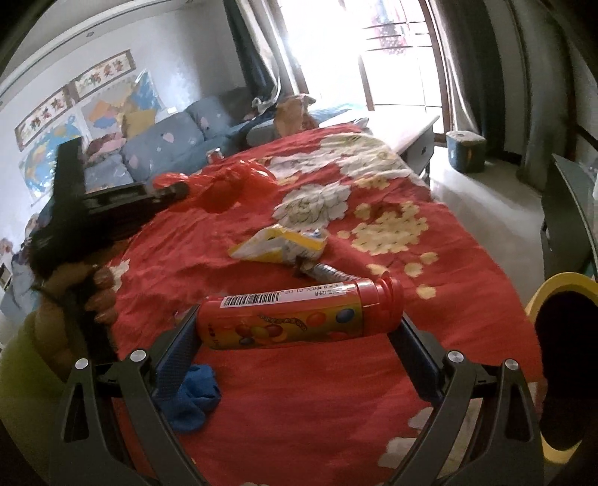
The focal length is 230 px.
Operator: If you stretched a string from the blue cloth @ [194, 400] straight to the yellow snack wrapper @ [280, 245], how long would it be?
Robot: ~0.171 meters
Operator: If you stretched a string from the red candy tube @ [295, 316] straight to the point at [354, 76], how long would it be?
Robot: ~2.586 meters
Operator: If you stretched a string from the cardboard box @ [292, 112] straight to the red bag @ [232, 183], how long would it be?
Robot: ~0.817 meters
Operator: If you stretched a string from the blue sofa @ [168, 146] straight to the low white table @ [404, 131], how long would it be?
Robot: ~2.302 meters
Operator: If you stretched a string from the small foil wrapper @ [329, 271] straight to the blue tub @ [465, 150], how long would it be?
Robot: ~1.599 meters
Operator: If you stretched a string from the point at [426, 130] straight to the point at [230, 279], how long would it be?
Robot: ~1.237 meters
